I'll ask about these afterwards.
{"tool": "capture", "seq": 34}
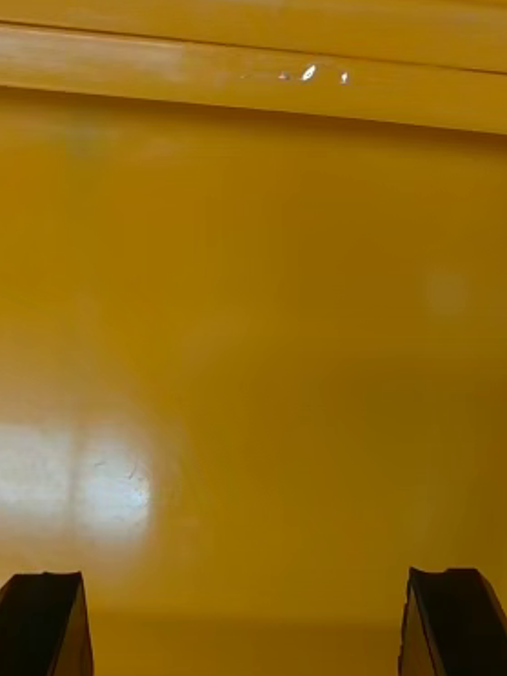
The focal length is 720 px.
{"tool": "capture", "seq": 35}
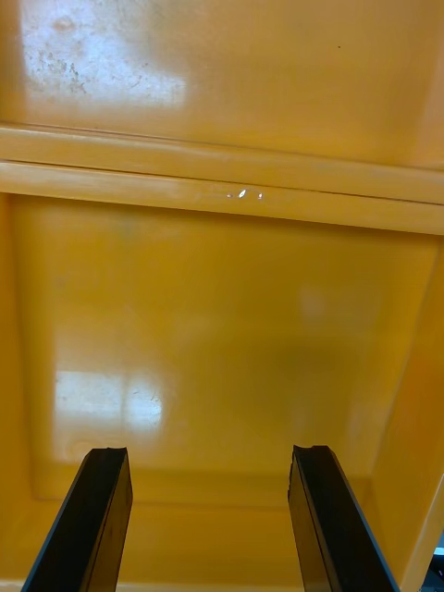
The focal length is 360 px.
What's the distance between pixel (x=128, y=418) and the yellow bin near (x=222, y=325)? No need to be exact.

About 11 centimetres

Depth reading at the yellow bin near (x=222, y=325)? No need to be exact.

About 27 centimetres

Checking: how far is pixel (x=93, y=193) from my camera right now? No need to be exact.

About 18 centimetres

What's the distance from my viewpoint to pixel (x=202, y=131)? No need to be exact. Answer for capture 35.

About 23 centimetres

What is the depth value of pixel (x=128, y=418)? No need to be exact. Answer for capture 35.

About 29 centimetres

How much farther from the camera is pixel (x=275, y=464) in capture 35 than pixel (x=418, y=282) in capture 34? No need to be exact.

5 centimetres

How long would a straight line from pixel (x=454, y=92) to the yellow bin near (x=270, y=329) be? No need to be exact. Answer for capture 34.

About 12 centimetres

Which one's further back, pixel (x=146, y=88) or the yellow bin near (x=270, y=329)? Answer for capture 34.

The yellow bin near (x=270, y=329)

